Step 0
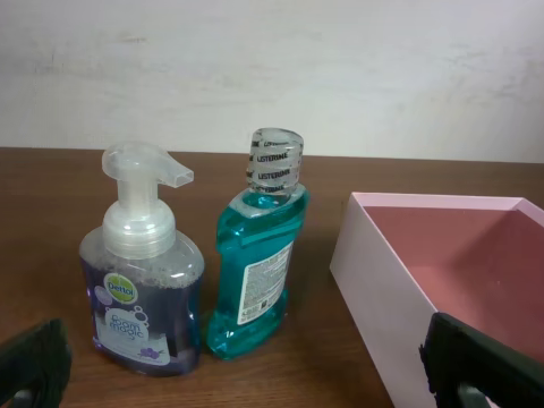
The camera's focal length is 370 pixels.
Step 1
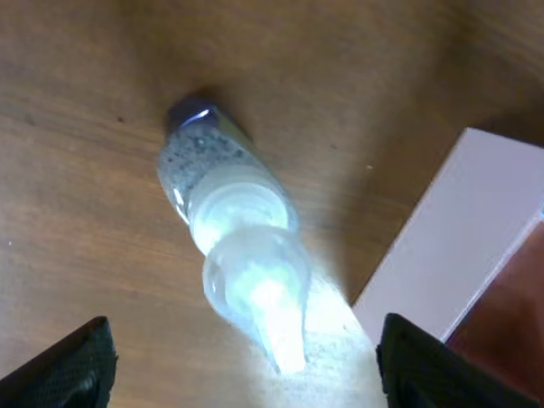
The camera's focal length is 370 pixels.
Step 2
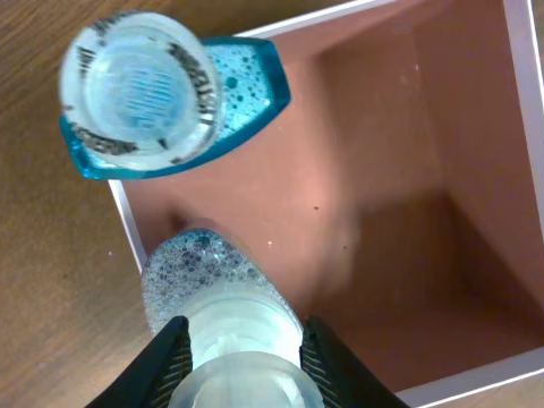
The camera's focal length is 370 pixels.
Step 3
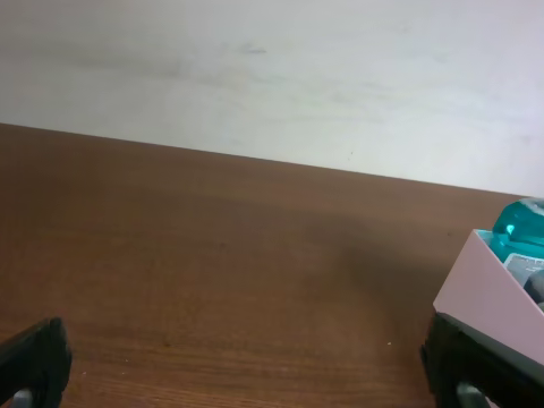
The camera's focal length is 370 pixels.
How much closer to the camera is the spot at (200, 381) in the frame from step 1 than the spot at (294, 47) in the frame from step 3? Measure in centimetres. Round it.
19 centimetres

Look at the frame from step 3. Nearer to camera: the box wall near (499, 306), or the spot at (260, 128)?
the box wall near (499, 306)

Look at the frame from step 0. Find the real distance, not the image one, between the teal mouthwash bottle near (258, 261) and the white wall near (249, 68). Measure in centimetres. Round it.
42 centimetres

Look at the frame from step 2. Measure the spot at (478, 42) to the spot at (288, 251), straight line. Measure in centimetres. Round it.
16 centimetres

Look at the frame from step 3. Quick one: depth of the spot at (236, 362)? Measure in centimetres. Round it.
28 centimetres

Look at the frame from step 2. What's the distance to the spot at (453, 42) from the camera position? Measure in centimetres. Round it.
21 centimetres

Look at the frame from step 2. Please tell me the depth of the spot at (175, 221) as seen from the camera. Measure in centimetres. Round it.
25 centimetres

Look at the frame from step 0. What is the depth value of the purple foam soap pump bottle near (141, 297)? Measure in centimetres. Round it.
21 centimetres

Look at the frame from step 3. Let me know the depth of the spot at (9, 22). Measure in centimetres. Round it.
52 centimetres

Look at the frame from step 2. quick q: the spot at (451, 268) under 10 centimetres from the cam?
no

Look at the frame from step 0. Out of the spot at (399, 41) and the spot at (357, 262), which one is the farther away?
the spot at (399, 41)

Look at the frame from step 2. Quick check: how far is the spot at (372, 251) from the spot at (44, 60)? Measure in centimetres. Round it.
25 centimetres

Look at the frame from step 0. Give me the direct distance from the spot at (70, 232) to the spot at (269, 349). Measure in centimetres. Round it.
25 centimetres

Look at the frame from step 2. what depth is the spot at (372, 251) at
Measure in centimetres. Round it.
27 centimetres

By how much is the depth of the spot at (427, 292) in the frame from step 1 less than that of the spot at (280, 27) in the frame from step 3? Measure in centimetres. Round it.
25 centimetres

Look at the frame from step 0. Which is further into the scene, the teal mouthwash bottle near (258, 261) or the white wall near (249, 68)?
the white wall

